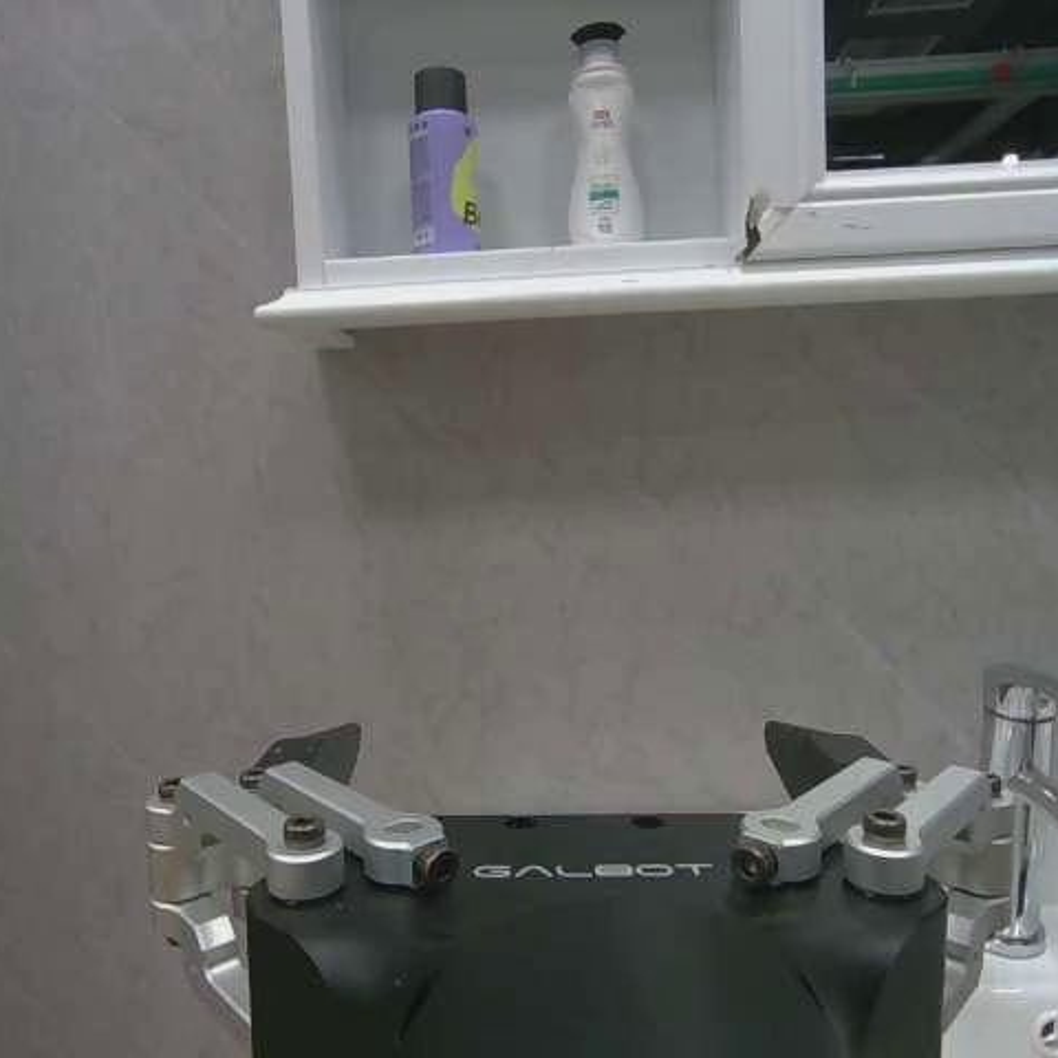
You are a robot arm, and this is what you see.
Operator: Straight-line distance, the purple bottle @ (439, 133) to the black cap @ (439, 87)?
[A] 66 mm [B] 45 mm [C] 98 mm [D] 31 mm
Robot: [D] 31 mm
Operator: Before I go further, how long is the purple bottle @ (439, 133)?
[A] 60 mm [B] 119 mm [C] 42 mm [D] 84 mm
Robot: [B] 119 mm
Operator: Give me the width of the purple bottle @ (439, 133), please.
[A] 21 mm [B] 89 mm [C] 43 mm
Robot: [C] 43 mm
